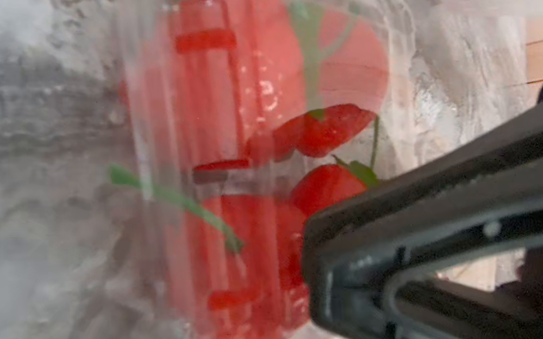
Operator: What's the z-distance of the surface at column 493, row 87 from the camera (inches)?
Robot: 16.3 in
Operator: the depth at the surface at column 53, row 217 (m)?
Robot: 0.090 m
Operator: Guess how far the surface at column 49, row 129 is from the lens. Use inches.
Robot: 3.6 in
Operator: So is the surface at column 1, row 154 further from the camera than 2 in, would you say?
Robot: yes
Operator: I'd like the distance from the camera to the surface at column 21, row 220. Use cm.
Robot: 8.6 cm
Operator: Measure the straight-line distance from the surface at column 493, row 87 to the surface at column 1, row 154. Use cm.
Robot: 43.0 cm
